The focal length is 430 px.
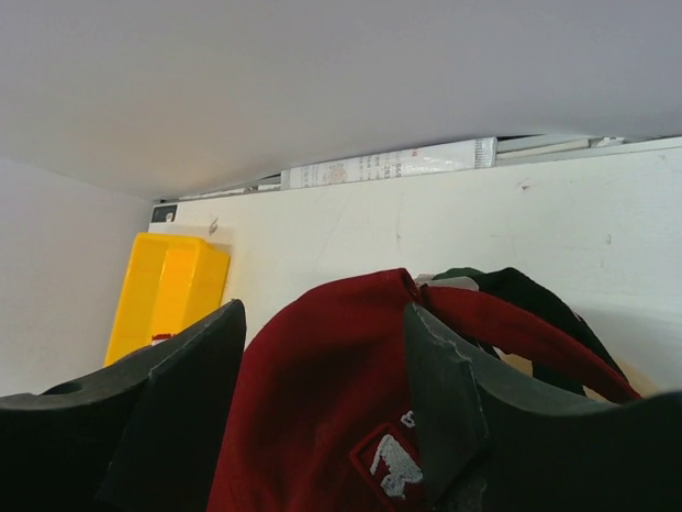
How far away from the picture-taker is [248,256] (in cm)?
63.4

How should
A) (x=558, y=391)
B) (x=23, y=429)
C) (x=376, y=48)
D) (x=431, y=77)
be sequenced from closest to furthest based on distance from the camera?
1. (x=23, y=429)
2. (x=558, y=391)
3. (x=376, y=48)
4. (x=431, y=77)

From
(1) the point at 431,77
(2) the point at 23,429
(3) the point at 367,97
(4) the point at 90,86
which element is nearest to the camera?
(2) the point at 23,429

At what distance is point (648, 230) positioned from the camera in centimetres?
30.3

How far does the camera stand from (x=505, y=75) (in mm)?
321

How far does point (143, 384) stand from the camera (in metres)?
0.08

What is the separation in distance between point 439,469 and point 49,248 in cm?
92.8

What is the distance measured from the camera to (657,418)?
35 millimetres

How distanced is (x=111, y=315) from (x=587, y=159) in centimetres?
90.4

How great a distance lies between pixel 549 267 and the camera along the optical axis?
0.34m

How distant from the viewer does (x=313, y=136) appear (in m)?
0.50

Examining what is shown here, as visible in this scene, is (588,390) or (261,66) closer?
(588,390)

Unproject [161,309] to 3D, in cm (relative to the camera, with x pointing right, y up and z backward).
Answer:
(-32.5, -9.7, -77.7)

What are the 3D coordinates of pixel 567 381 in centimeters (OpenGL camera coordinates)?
(7.6, -4.2, -14.2)

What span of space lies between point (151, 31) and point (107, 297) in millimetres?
701

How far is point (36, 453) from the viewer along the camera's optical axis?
0.170 feet

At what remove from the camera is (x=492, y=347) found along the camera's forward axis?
0.15 meters

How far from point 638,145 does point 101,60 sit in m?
0.46

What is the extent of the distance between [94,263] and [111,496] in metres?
0.93

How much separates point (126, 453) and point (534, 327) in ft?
0.41

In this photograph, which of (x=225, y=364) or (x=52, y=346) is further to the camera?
(x=52, y=346)

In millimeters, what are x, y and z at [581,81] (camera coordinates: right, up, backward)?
(173, 125, -309)
